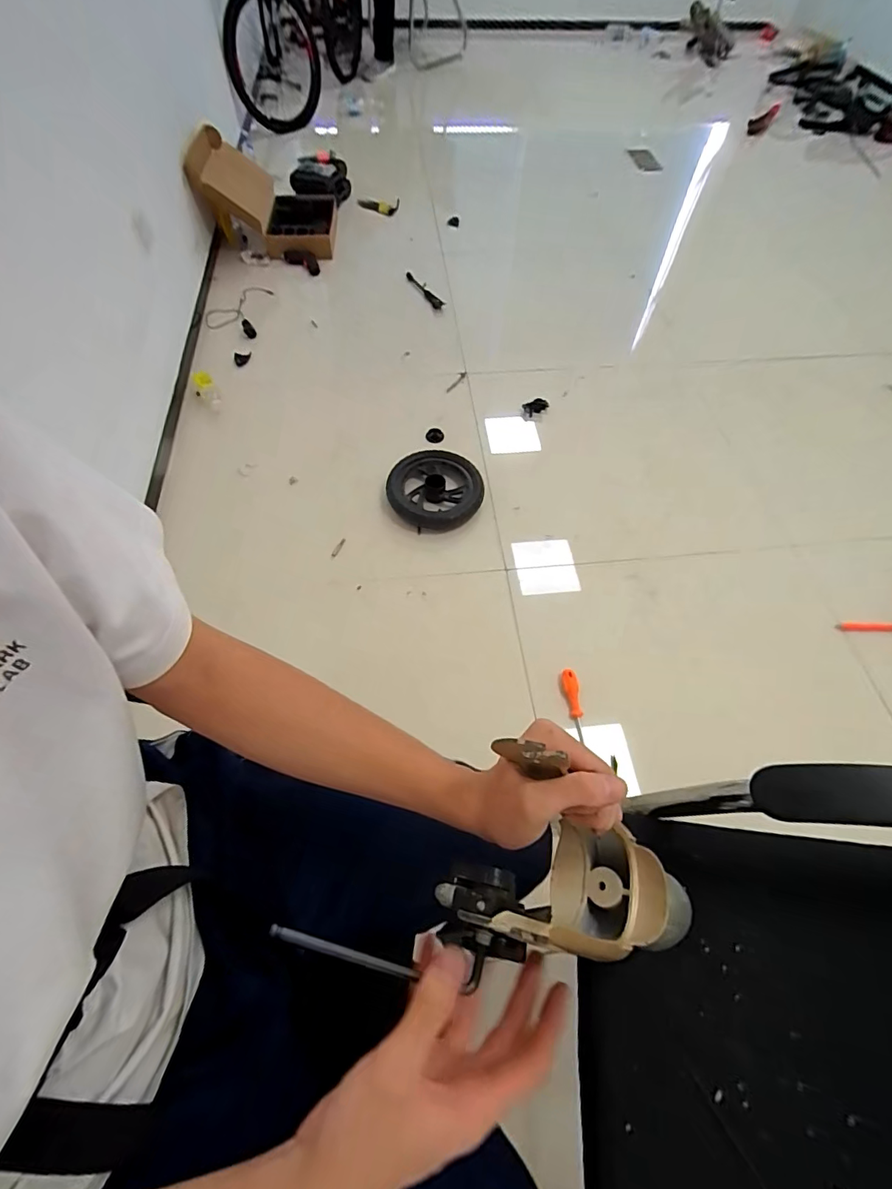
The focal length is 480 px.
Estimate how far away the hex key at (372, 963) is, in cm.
26.4
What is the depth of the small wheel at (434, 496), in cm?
135.6
